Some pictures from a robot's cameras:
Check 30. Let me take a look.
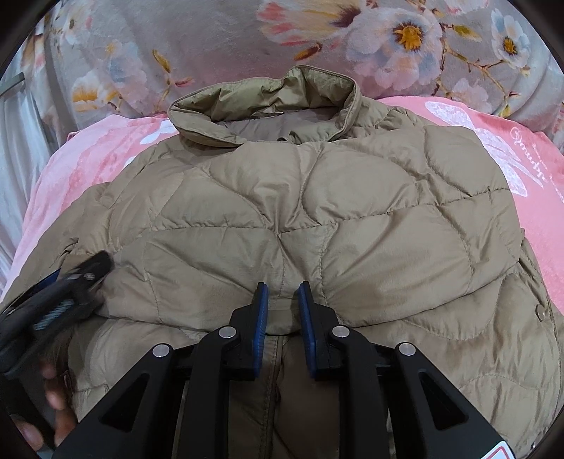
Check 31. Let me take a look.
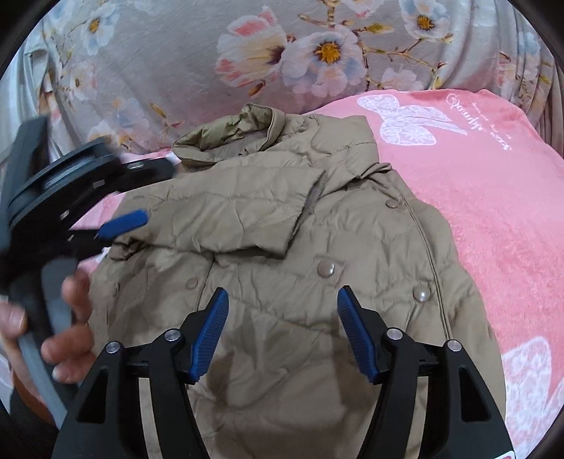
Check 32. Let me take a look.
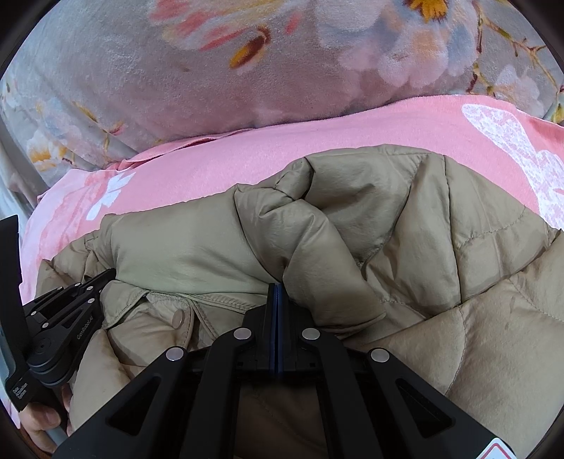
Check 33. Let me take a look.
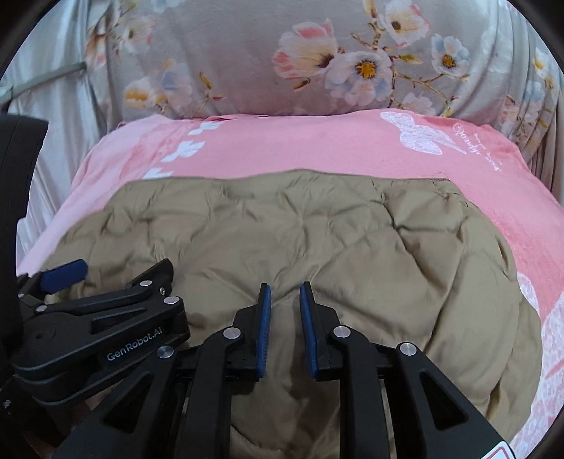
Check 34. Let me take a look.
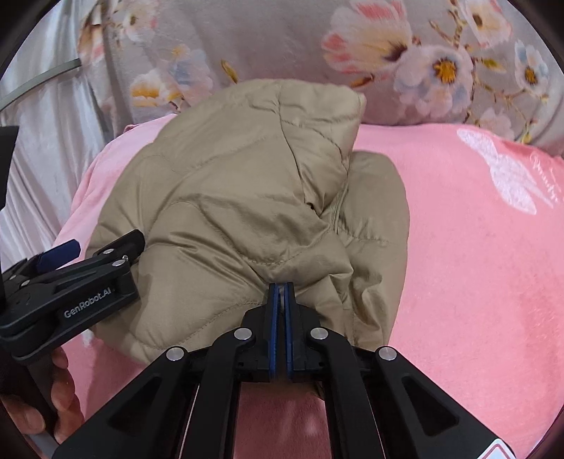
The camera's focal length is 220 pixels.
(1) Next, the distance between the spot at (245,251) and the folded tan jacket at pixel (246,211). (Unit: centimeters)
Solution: Best guess: 2.0 cm.
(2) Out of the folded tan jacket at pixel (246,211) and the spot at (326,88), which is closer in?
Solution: The folded tan jacket at pixel (246,211) is closest.
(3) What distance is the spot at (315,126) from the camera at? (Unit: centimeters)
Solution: About 14.4 cm.
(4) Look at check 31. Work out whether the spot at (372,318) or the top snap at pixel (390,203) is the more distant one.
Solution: The top snap at pixel (390,203), I'd say.
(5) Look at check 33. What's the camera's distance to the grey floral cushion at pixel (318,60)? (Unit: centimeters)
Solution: Somewhere near 44.1 cm.
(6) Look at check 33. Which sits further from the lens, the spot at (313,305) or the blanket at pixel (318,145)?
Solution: It would be the blanket at pixel (318,145).
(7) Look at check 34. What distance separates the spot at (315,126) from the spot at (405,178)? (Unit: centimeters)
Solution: ~18.5 cm
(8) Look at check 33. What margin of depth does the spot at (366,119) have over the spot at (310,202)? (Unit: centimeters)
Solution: It's 35.2 cm farther away.
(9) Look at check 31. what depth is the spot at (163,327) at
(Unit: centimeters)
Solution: I'd estimate 14.9 cm.
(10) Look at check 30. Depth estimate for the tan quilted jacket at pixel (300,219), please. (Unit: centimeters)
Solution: It's about 13.1 cm away.
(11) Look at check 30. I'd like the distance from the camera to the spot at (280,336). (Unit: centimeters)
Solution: It's 10.0 cm away.
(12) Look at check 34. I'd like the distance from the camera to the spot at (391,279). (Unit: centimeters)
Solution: Somewhere near 10.3 cm.
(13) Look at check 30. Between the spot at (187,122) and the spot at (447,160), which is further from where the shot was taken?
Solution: The spot at (187,122).
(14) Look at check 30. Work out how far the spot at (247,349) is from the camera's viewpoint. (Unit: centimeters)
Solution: It's 6.9 cm away.
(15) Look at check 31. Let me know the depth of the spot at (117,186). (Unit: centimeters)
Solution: That's 10.6 cm.
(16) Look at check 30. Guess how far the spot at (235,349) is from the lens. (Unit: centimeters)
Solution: That's 7.0 cm.
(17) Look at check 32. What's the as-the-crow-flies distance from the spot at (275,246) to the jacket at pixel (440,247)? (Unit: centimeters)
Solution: About 7.6 cm, straight-line.
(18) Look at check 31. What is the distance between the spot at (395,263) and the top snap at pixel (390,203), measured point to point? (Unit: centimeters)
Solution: I get 7.1 cm.
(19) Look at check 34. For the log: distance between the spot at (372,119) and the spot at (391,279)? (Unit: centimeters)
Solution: Close to 45.8 cm.
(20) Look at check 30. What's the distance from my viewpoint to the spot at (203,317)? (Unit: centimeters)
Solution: The spot at (203,317) sits about 10.0 cm away.
